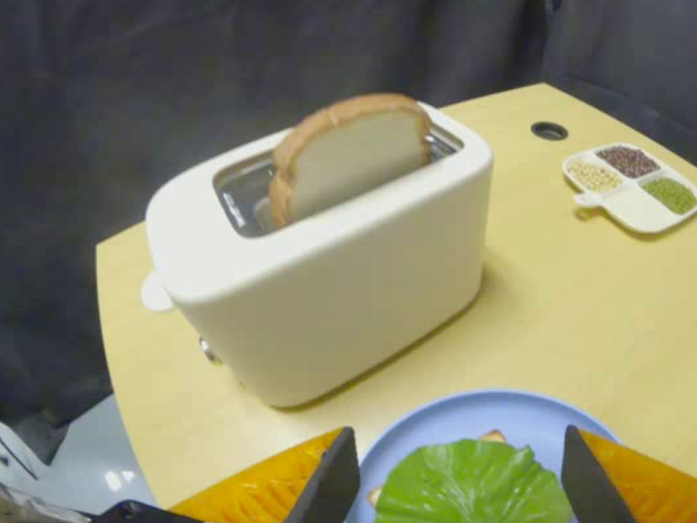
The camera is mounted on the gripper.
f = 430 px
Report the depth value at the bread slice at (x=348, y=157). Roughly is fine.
around 21 cm

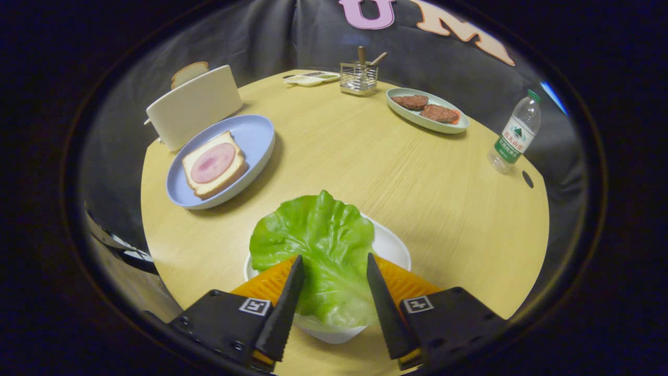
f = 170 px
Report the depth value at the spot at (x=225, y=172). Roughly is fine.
around 19 cm

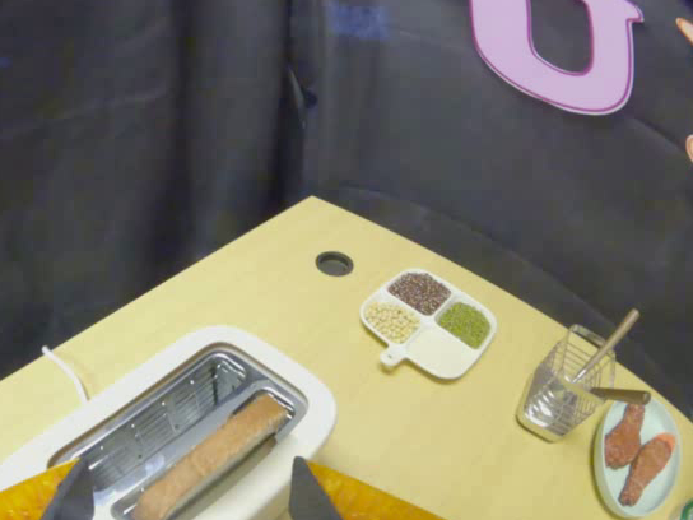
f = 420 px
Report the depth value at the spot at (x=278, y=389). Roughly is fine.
around 24 cm

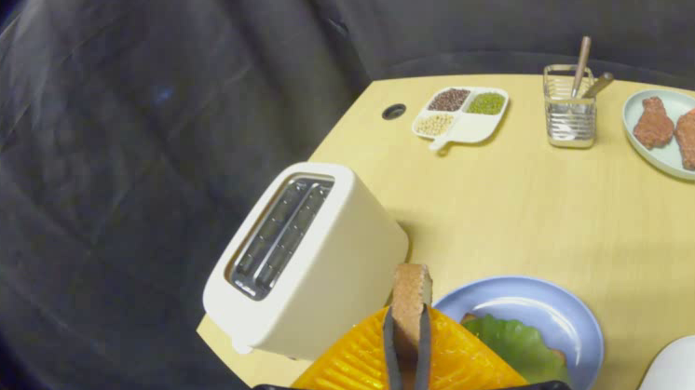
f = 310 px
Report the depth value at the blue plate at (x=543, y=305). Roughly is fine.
around 25 cm

